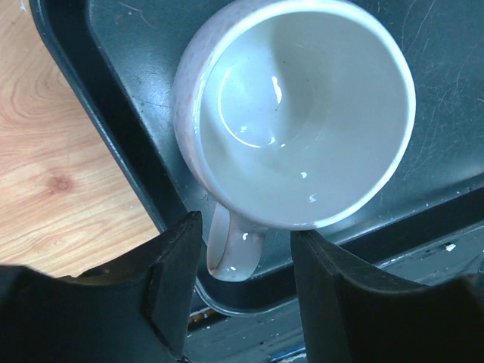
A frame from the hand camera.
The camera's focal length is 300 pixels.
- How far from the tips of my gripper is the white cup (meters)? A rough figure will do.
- Around 0.07 m
